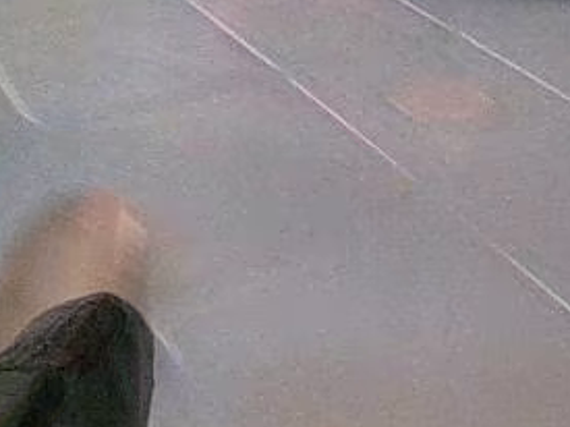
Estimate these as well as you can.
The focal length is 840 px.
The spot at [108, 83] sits 13.0 inches from the camera.
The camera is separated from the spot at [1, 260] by 8.9 inches.
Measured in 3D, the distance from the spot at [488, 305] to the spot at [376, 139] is 3.8 inches.
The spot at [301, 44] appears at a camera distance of 15.0 inches.
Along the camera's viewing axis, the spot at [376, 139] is 12.0 inches out.
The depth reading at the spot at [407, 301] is 8.9 inches.
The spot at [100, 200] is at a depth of 10.0 inches.
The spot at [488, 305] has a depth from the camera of 8.9 inches.
